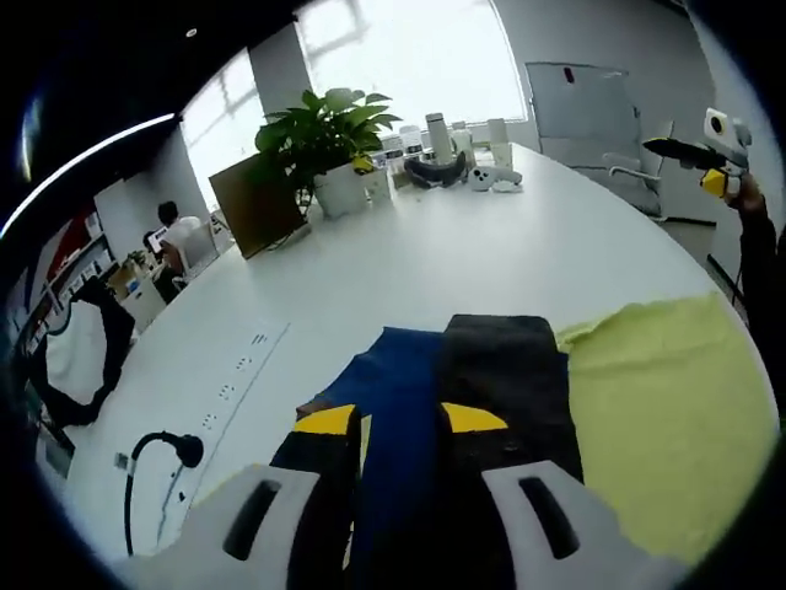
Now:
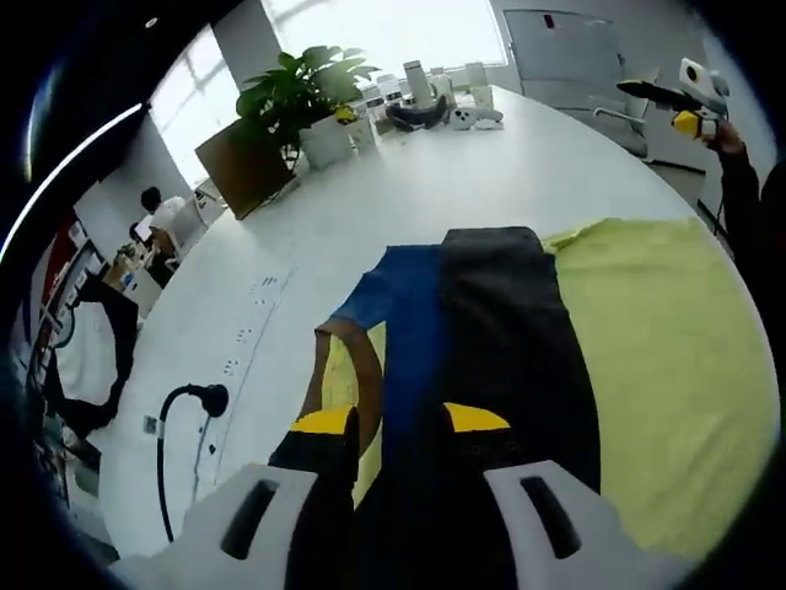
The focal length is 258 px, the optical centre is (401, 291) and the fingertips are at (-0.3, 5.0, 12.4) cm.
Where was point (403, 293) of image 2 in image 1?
[395, 383]
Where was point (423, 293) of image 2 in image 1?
[416, 388]
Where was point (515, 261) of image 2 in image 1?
[524, 358]
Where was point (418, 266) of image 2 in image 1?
[415, 353]
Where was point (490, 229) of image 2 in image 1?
[500, 317]
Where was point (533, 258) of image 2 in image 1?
[545, 357]
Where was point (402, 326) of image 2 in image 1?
[389, 421]
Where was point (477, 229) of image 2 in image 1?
[485, 316]
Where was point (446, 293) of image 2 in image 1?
[444, 387]
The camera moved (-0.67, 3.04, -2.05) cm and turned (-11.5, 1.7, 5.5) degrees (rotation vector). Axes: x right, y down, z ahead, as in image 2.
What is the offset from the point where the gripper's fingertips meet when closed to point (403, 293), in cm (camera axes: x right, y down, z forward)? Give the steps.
In image 1: (395, 383)
Lens distortion: too large to triangulate
Estimated depth ≈ 21.1 cm
Right of the camera = (x - centre x) * depth / focal length = (403 - 401) * 21.1 / 258 = 0.2 cm
Down from the camera = (y - centre y) * depth / focal length = (293 - 291) * 21.1 / 258 = 0.2 cm
From the fingertips = (right, down, depth) - fingertips = (0.2, 0.2, 21.1) - (-0.3, 5.0, 12.4) = (0.5, -4.8, 8.7) cm
If I closed now, would that point be between the fingertips? no
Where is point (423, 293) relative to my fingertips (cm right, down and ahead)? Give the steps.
In image 1: (416, 388)
Lens distortion: too large to triangulate
Estimated depth ≈ 20.4 cm
Right of the camera = (x - centre x) * depth / focal length = (423 - 401) * 20.4 / 258 = 1.7 cm
Down from the camera = (y - centre y) * depth / focal length = (293 - 291) * 20.4 / 258 = 0.2 cm
From the fingertips = (right, down, depth) - fingertips = (1.7, 0.2, 20.4) - (-0.3, 5.0, 12.4) = (2.0, -4.8, 8.0) cm
If I closed now, would that point be between the fingertips? no
